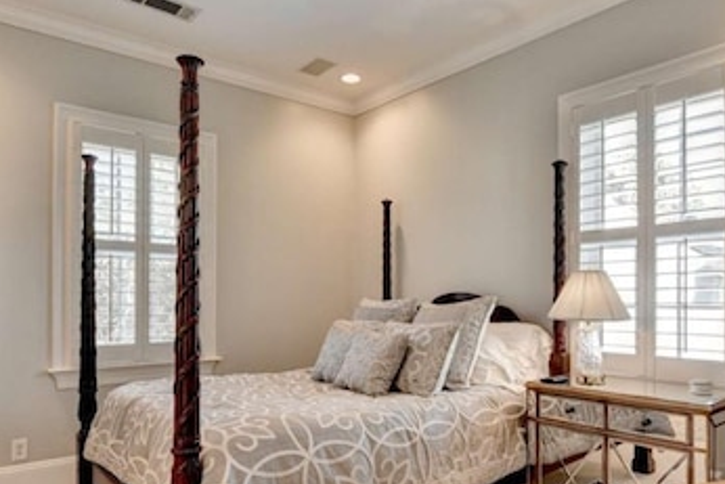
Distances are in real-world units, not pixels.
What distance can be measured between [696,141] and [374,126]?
260 cm

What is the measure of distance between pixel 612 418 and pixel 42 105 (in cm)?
358

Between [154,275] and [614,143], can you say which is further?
[154,275]

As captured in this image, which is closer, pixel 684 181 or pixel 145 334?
pixel 684 181

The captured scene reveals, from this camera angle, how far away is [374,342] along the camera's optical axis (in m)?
3.00

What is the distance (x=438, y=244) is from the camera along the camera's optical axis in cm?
410

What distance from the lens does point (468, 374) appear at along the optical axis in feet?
9.71

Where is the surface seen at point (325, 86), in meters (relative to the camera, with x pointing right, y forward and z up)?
(-0.27, 4.68, 1.18)

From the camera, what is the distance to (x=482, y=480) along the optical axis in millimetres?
2605

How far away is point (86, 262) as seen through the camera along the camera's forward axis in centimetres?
320

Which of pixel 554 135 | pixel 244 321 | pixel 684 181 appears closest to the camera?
pixel 684 181

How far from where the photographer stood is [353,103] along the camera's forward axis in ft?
16.2

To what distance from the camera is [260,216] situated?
14.5 feet

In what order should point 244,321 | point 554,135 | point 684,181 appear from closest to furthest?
point 684,181 → point 554,135 → point 244,321

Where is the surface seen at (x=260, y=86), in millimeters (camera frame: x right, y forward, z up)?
(-735, 4490, 1121)

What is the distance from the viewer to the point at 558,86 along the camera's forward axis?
340 cm

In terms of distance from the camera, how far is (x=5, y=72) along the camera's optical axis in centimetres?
356

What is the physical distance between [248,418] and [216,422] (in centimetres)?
11

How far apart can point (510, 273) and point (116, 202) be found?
252cm

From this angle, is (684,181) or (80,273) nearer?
(684,181)

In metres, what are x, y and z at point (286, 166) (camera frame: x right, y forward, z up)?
(-0.57, 4.58, 0.55)

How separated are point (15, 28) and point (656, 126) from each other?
3.60 m

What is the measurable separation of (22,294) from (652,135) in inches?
141
